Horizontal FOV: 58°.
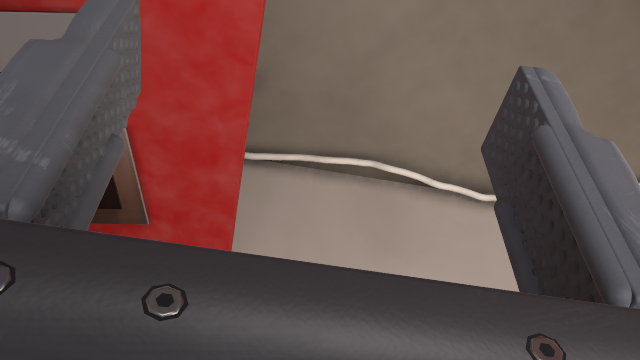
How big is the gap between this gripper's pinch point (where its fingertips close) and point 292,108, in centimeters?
110.8

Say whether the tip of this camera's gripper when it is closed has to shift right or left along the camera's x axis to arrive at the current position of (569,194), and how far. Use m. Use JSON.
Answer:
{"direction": "right", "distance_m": 0.046}

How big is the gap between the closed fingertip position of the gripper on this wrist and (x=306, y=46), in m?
1.031

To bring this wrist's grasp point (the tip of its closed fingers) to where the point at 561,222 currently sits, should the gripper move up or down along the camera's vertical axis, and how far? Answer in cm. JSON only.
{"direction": "down", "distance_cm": 3.5}

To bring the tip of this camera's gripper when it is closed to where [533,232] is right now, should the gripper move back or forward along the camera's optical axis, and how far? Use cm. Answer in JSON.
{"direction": "back", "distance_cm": 2.5}

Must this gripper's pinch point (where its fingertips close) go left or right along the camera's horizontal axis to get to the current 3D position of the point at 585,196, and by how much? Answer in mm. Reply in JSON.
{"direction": "right", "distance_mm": 49}

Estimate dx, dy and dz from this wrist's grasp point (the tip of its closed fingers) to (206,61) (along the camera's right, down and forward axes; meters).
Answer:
(-0.124, -0.100, 0.468)

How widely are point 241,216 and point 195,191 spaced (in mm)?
454

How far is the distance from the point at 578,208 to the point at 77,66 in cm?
9.8

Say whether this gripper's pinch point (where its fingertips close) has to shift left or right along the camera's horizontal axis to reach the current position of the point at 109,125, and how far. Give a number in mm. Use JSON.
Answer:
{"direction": "left", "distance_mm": 48}

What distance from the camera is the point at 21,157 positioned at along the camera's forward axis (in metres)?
0.088

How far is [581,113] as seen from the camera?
1.243m

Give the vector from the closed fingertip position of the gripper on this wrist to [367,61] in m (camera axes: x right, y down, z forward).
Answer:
(0.095, -0.214, 1.021)

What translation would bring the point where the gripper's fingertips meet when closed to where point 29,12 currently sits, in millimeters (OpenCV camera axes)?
(-295, -142, 431)

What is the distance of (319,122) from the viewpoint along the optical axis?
127.2 cm

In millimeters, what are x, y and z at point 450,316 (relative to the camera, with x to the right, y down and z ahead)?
(15, 16, 67)

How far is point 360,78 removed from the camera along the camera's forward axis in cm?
119.8

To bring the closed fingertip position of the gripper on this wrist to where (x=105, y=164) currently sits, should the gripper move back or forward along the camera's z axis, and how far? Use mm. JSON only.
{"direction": "back", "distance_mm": 28}

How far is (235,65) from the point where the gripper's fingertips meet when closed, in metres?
0.489

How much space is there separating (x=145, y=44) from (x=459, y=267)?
0.826 meters
